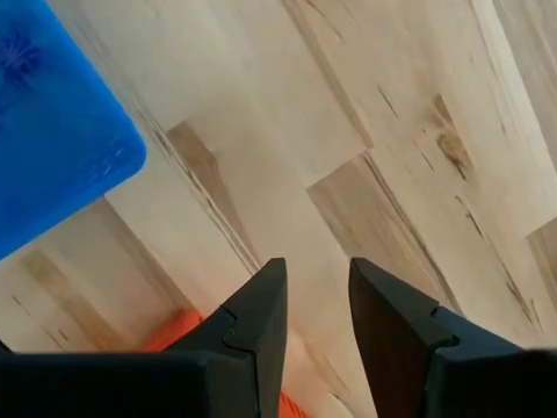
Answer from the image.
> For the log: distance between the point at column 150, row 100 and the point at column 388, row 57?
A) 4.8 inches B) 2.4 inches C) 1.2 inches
A) 4.8 inches
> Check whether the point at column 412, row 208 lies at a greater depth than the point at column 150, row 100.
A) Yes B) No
A) Yes
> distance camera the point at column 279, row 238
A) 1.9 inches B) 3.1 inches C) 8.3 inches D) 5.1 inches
C) 8.3 inches
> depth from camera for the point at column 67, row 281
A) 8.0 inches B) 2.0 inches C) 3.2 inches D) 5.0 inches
A) 8.0 inches
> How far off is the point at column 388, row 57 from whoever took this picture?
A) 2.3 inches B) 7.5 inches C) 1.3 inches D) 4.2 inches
B) 7.5 inches
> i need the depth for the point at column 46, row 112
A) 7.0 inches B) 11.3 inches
A) 7.0 inches
